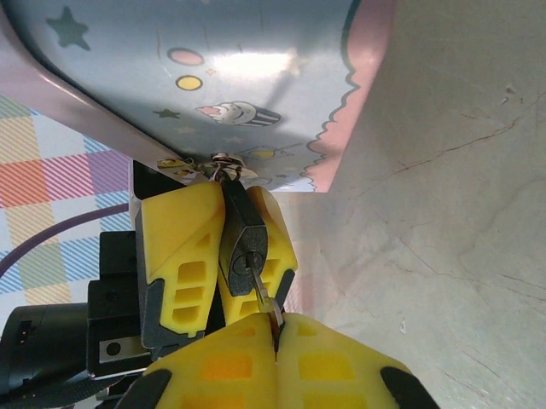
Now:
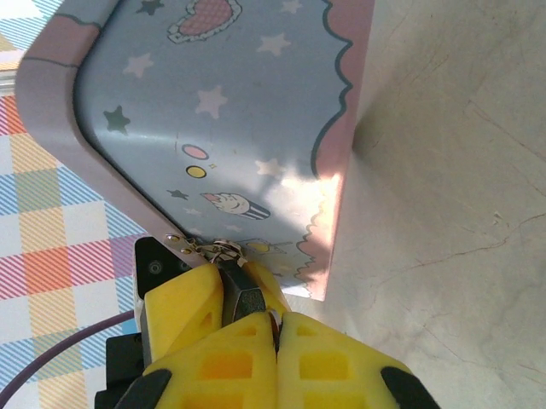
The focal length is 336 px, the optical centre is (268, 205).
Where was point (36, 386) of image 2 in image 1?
[22, 294]
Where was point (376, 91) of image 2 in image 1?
out of view
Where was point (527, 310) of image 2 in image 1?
[525, 210]
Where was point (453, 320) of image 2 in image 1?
[433, 230]
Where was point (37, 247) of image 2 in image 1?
[9, 159]
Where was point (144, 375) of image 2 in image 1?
on the gripper
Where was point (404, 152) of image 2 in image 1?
[402, 24]
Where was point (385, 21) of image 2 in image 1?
out of view
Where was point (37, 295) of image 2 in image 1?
[13, 208]
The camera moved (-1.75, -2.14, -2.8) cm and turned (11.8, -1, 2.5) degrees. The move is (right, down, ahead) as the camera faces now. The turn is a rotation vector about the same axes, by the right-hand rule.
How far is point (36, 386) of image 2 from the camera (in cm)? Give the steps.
Same point in image 1: (22, 294)
Lens distortion: small
Without the rotation = (22, 294) rotated by (-11.8, 1, -2.5) degrees = (17, 383)
Shift in x = 17 - 36 = -19 px
Pixels from centre = 17 - 268 = -251 px
Depth = (focal length × move right - pixels from centre × move ahead) / shift = (336 × (-1.75) - (-251) × (-2.8)) / (-19) = (-588 - 702.8) / (-19) = -1290.8 / (-19) = 67.9 cm
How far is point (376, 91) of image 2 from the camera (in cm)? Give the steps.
Same point in image 1: out of view, so can't triangulate
Depth by eye ≈ 20.5 cm
